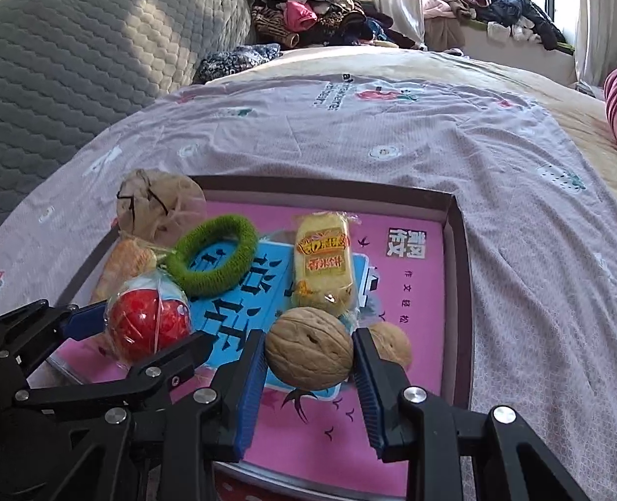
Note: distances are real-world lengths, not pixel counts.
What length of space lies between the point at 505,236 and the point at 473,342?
136mm

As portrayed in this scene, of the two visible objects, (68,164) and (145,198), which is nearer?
(145,198)

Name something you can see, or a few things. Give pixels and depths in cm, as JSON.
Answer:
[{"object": "walnut", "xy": [309, 347], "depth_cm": 10.3}]

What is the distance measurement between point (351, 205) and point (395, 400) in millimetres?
204

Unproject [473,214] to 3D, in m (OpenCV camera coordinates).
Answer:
(0.150, -0.034, 0.247)

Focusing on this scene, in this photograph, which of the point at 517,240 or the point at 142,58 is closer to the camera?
the point at 517,240

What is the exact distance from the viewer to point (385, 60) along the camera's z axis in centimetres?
89.9

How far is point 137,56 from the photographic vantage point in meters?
0.690

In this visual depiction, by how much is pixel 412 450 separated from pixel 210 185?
0.951 feet

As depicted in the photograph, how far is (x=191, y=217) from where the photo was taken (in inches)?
10.12

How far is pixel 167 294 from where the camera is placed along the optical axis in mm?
146

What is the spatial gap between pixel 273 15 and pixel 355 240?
5.341 ft

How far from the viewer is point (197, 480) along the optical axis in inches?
1.84

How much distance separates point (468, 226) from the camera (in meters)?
0.233

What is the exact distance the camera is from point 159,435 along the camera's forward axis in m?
0.063

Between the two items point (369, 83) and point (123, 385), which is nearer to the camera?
point (123, 385)

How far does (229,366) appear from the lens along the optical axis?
0.307ft

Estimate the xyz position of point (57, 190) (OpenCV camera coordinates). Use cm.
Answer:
(-45.3, -11.3, 40.2)
